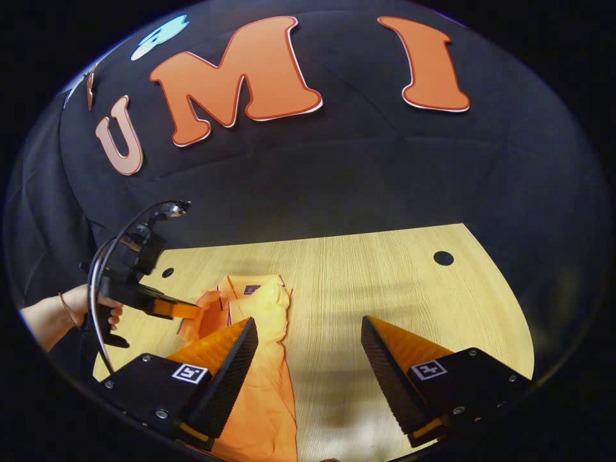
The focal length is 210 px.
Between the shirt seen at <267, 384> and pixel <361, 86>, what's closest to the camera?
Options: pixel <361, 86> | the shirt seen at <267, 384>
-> the shirt seen at <267, 384>
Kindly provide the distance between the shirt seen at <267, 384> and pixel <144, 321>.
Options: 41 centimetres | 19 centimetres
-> 41 centimetres
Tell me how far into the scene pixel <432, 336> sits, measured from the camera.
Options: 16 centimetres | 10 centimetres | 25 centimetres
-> 25 centimetres
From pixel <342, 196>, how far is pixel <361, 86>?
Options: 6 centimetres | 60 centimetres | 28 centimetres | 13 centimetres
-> 28 centimetres
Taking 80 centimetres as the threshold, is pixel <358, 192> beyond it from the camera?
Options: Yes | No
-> No
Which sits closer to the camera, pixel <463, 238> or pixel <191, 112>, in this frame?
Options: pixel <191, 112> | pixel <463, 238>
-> pixel <191, 112>
